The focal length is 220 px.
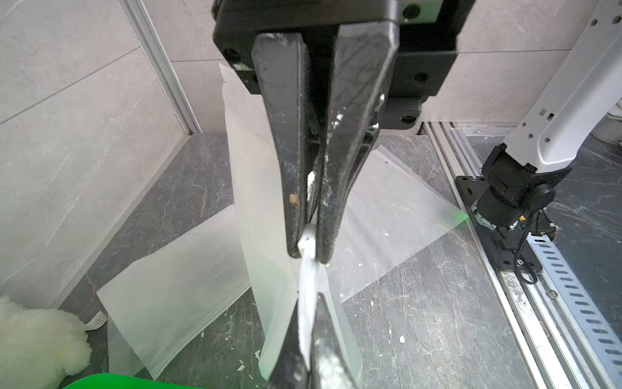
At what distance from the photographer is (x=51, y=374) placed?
0.874 feet

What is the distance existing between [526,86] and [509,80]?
0.164ft

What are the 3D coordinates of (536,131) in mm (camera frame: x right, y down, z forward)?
(284, -64, 273)

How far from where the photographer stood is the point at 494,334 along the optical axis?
0.308m

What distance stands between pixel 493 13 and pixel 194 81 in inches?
29.63

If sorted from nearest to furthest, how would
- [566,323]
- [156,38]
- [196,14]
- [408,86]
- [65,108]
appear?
[408,86] → [566,323] → [65,108] → [196,14] → [156,38]

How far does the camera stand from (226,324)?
33.2cm

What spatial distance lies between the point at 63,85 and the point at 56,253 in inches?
11.06

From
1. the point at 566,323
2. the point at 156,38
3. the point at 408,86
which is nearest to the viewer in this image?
the point at 408,86

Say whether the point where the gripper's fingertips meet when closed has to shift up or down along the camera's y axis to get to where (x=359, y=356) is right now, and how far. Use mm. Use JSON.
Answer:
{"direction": "down", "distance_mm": 164}

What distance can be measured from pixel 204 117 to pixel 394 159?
1.946 feet

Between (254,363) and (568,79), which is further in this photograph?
(254,363)

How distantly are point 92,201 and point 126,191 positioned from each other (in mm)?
73

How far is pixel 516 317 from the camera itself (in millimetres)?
319

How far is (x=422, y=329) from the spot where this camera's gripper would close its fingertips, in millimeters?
308

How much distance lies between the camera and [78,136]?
417 millimetres

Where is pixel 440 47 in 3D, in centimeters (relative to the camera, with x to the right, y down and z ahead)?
(4.8, -4.8, 8.0)

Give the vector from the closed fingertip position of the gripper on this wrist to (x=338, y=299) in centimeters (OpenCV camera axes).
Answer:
(4.4, 11.8, 25.0)

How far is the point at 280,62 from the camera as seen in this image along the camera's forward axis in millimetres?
76

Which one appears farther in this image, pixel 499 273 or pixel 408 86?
pixel 499 273

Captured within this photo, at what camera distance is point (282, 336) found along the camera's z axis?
20.7 centimetres

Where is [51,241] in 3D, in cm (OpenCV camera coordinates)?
(-45.1, 9.2, 37.9)

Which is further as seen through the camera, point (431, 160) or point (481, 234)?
point (431, 160)

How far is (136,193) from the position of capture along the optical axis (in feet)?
1.760

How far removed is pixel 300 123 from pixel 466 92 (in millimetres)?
700

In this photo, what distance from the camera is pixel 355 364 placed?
28.6cm

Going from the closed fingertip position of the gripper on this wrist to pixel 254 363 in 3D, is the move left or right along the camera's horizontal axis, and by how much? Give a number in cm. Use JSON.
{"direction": "left", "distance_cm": 7.7}
